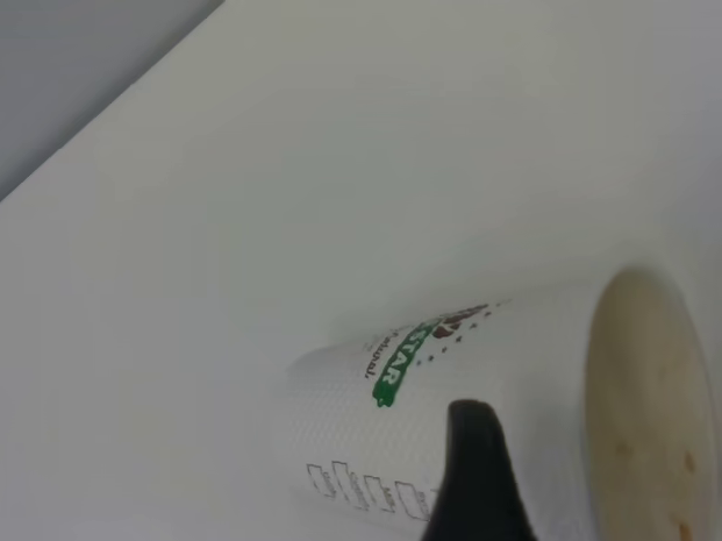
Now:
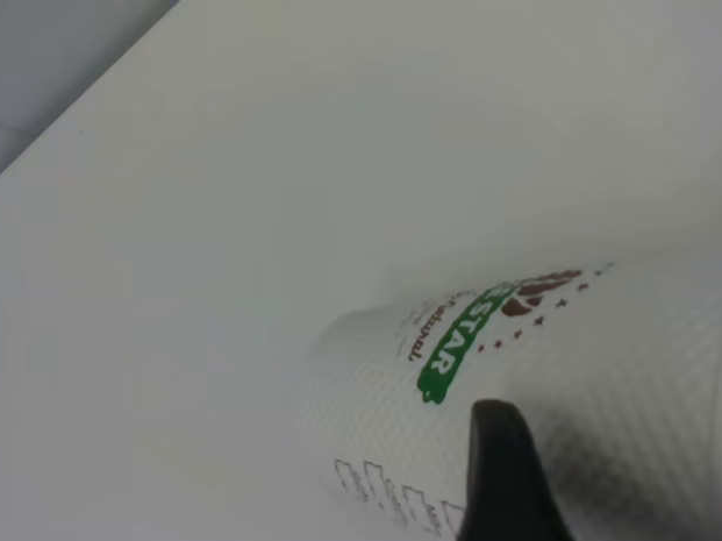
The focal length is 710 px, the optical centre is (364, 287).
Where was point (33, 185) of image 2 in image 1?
[4, 241]
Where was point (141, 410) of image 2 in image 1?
[118, 443]
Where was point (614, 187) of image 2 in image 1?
[518, 240]
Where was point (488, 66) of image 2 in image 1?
[417, 144]
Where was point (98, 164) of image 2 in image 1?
[70, 222]
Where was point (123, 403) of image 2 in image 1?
[100, 438]
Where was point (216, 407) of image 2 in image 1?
[190, 437]
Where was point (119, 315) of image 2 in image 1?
[94, 359]
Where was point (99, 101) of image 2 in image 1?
[71, 165]
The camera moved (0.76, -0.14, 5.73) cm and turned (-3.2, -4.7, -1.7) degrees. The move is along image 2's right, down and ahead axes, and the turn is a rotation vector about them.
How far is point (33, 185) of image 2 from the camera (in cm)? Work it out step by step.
In image 1: (4, 241)
Lens distortion: small
With the camera's turn undone = (4, 241) rotated by (3.2, 4.7, 1.7) degrees = (75, 194)
Parallax in x = 75 - 33 = 42 px
Pixels from centre = 75 - 364 = -289 px
Depth = (focal length * move right - pixels from centre * move ahead) / parallax = (710 * 0.76 - (-289) * 5.73) / 42 = (539.6 - (-1655.97)) / 42 = 2195.57 / 42 = 52.3 cm
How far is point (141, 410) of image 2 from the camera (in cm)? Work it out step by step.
In image 1: (118, 443)
Lens distortion: small
With the camera's turn undone = (118, 443) rotated by (3.2, 4.7, 1.7) degrees = (180, 392)
Parallax in x = 180 - 141 = 39 px
Pixels from centre = 180 - 364 = -184 px
Depth = (focal length * move right - pixels from centre * move ahead) / parallax = (710 * 0.76 - (-184) * 5.73) / 39 = (539.6 - (-1054.32)) / 39 = 1593.92 / 39 = 40.9 cm
